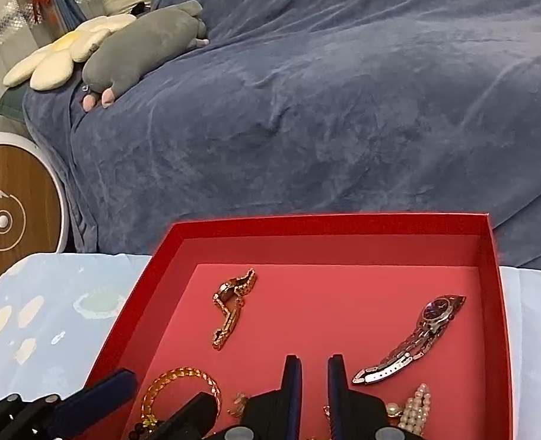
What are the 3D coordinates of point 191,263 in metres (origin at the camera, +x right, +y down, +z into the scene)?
(-0.070, 0.037, 0.314)

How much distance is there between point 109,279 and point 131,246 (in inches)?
30.11

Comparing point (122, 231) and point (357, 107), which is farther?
point (122, 231)

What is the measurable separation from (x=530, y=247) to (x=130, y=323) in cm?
67.5

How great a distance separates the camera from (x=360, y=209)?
722 mm

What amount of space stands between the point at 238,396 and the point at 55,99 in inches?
44.54

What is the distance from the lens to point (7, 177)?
87.1 cm

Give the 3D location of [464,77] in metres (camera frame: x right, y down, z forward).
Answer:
(0.320, -0.257, 0.531)

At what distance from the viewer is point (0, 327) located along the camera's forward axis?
36.6 cm

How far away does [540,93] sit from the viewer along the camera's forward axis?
46.9cm

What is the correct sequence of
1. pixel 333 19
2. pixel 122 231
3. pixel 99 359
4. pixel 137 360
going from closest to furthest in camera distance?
pixel 99 359 < pixel 137 360 < pixel 333 19 < pixel 122 231

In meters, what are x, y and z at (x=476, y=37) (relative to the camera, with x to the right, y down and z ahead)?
(0.389, -0.381, 0.577)

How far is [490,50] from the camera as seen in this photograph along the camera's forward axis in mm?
529

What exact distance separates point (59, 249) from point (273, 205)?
2.436 feet

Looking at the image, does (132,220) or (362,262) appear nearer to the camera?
(362,262)

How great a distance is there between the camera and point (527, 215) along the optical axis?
55.5cm

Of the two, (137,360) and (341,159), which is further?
(341,159)

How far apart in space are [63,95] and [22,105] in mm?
160

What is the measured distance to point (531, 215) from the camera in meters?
0.552

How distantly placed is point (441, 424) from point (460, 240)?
0.395 ft

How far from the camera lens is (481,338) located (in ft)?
0.613

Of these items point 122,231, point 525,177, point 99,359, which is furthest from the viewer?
point 122,231

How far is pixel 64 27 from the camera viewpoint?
4.073ft
